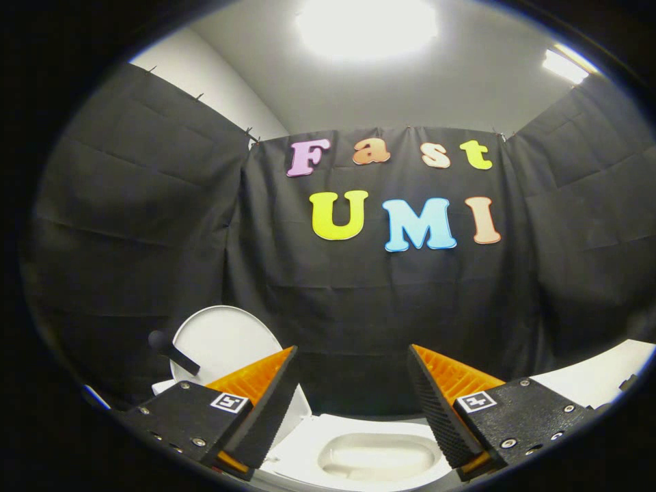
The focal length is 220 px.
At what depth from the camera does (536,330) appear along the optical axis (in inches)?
25.75

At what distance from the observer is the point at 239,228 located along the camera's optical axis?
1202mm

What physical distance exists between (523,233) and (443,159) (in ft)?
2.23

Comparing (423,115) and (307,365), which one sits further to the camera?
(423,115)

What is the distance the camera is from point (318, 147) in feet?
4.37

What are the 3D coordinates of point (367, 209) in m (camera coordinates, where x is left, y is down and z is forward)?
(-0.197, -0.216, 1.119)

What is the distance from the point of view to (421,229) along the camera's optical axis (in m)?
1.02

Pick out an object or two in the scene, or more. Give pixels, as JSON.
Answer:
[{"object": "white lid", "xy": [224, 340]}, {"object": "dark rod-like handle", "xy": [172, 352]}]

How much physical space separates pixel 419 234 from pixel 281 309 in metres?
0.79

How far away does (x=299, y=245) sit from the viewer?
1.12 m

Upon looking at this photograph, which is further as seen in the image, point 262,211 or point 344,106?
point 344,106

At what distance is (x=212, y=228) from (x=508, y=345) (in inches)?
67.66

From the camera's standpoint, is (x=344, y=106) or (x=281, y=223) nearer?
(x=281, y=223)

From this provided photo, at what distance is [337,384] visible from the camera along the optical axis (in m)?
0.88

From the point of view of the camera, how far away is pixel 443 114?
6.174 ft

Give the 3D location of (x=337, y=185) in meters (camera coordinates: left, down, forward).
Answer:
(-0.048, -0.386, 1.205)

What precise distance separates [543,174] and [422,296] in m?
1.05

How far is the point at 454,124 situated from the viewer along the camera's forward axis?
6.419 feet
